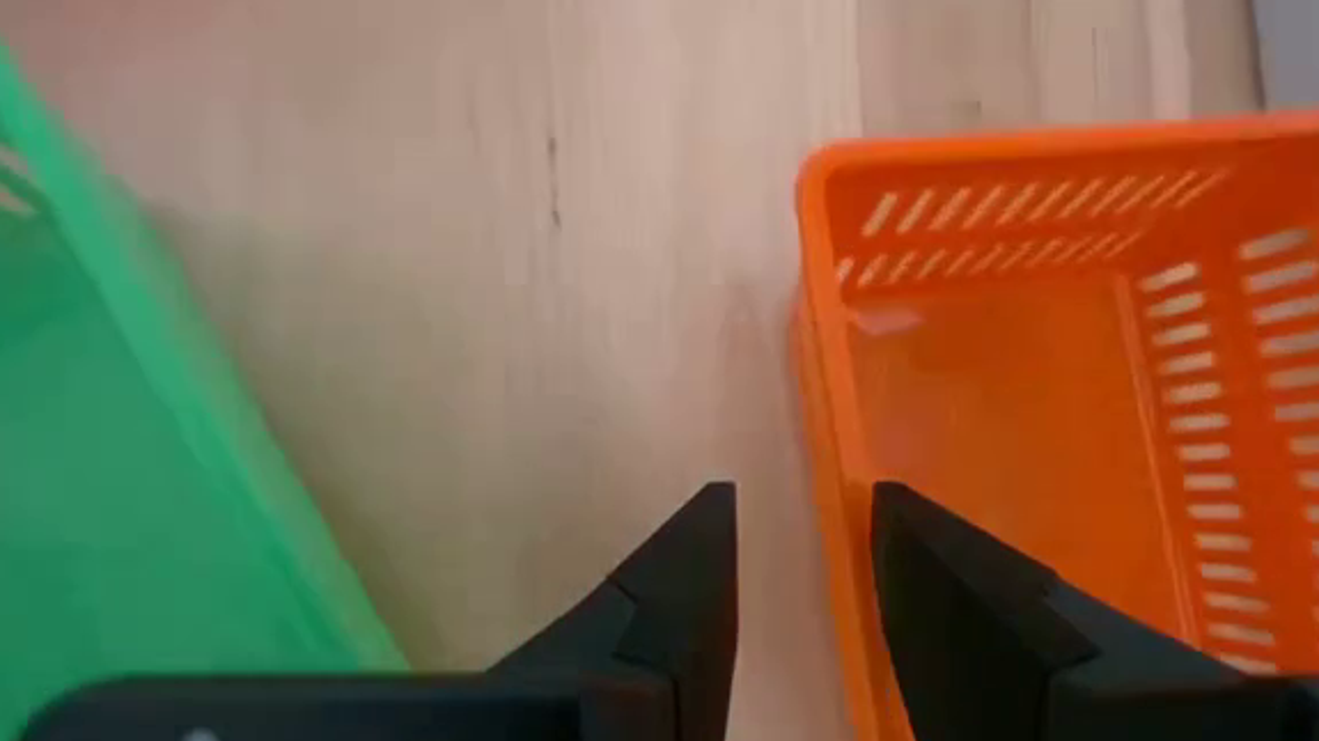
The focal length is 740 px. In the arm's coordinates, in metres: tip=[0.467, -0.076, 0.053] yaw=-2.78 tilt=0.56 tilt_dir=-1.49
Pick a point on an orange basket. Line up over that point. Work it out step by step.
Orange basket: pixel (1118, 404)
Spot straight below the gripper: (724, 531)
Offset right in the image ~ 0.101 m
Offset up in the image ~ 0.032 m
Image right, in the arm's axes = (cos(yaw), sin(yaw)) = (cos(-2.78), sin(-2.78)) = (-0.935, -0.354)
Image up, in the arm's axes = (-sin(yaw), cos(yaw)) = (0.354, -0.935)
Move = offset right * image right + offset up * image up = 0.101 * (-0.935, -0.354) + 0.032 * (0.354, -0.935) = (-0.083, -0.066) m
New position = tip + move = (0.467, -0.076) + (-0.083, -0.066) = (0.384, -0.142) m
Distance to move = sqrt((-0.083)**2 + (-0.066)**2) = 0.106 m
Lined up before moving (within 0.02 m)? 0.106 >= 0.02, so no
